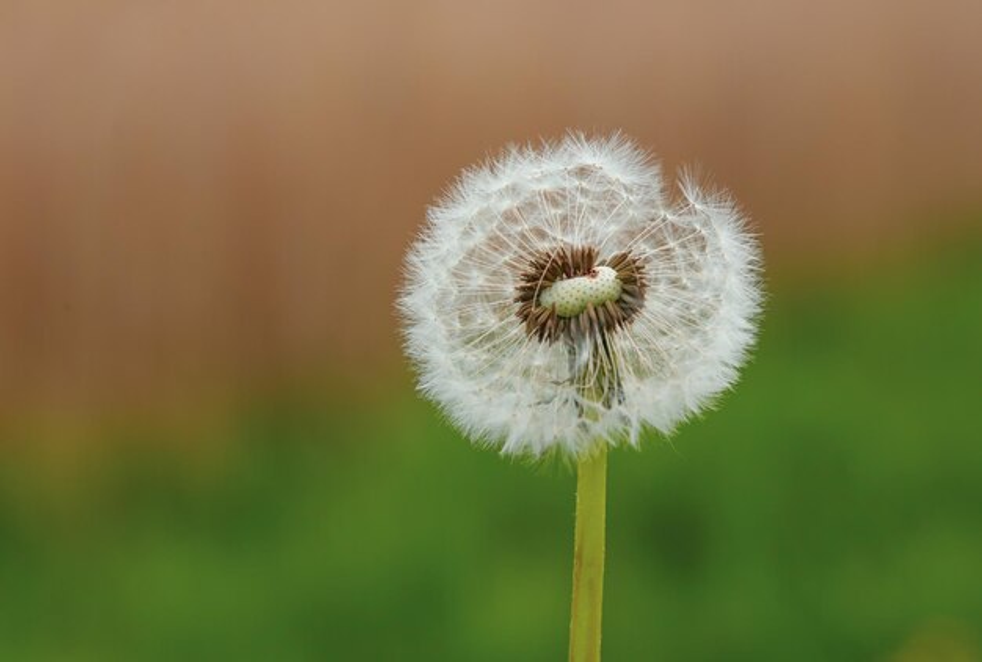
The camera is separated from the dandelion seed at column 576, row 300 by 24 cm.
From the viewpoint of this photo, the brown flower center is 24 cm away.
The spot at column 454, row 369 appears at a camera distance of 25 cm.
